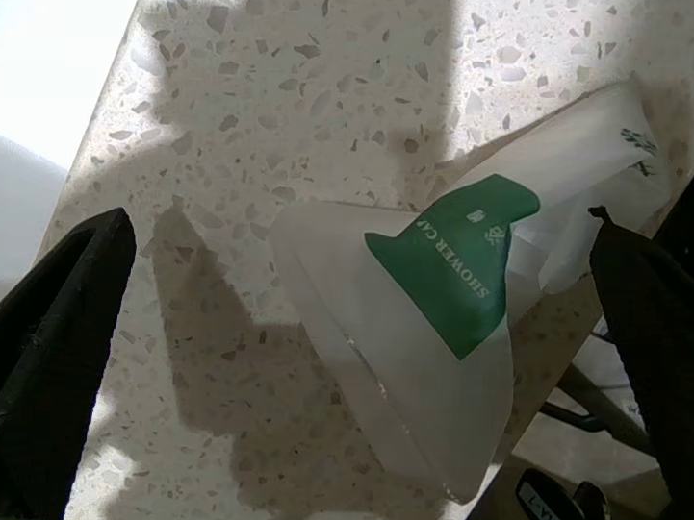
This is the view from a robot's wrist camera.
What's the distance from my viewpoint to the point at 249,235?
144 mm
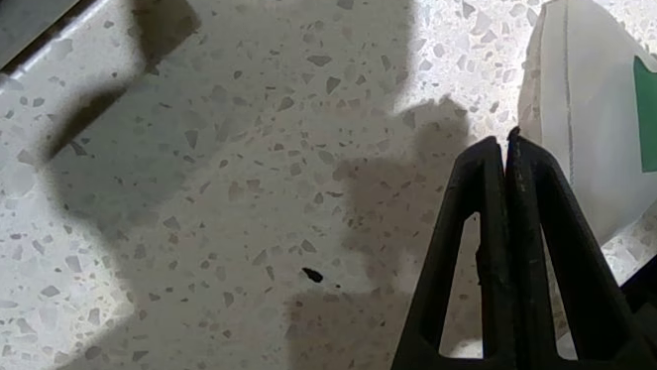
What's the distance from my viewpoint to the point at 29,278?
189 mm
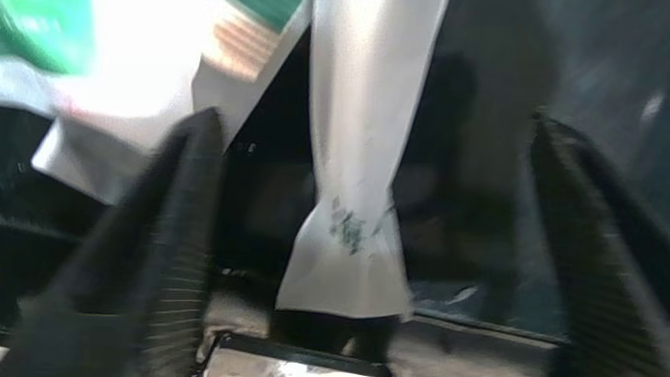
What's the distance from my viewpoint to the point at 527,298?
180 mm
